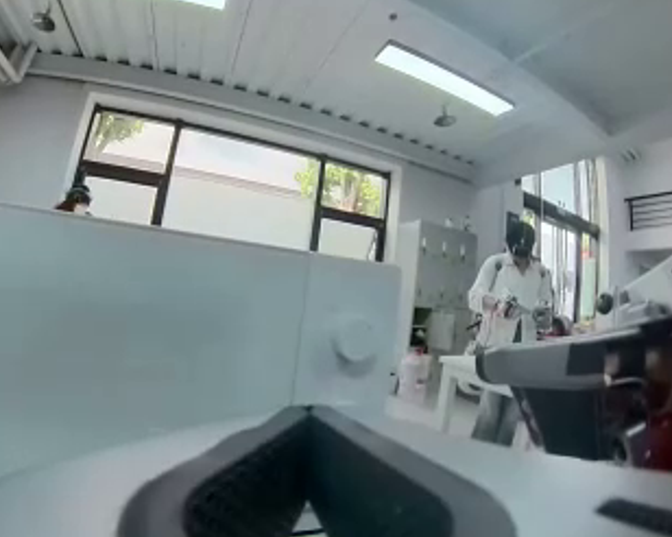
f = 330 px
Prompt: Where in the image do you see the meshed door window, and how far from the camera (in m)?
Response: I can't tell, because I don't see any meshed door window.

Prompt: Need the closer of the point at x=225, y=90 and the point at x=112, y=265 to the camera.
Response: Closer: the point at x=112, y=265

